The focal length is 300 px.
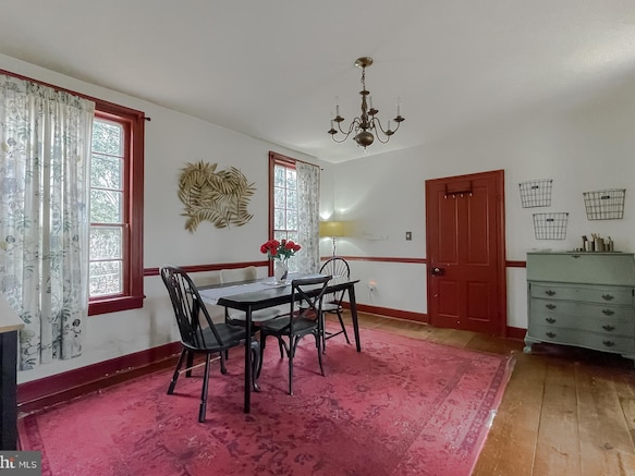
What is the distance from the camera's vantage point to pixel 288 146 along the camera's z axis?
432 centimetres

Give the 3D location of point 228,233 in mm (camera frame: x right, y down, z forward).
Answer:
(-1071, -52, 3580)

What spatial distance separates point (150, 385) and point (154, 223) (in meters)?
1.45

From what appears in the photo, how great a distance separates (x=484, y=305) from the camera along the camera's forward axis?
3.80 m

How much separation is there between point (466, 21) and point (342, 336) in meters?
3.15

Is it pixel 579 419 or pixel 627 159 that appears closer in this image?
pixel 579 419

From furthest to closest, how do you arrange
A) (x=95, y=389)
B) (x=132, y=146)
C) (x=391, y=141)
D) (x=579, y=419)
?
(x=391, y=141) > (x=132, y=146) > (x=95, y=389) > (x=579, y=419)

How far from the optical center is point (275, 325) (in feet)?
8.05

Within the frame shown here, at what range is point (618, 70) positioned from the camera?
2422 mm

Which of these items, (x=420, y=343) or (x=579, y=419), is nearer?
(x=579, y=419)

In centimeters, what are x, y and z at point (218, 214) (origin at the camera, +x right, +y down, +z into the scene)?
(-115, -28, 346)

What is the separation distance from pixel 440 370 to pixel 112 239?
3197mm

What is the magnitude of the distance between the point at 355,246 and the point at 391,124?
2119 mm

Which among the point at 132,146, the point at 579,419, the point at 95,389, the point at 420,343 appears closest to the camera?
the point at 579,419

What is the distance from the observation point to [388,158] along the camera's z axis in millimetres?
4644

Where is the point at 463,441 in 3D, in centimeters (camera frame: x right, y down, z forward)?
(84, 117, 175)

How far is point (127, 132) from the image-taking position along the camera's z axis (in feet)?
9.25

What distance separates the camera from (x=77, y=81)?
8.05 feet

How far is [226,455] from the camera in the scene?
63.2 inches

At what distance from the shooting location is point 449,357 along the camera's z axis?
300 cm

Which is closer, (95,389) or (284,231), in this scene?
(95,389)

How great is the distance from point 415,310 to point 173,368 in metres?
3.17

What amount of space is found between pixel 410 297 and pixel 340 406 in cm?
262
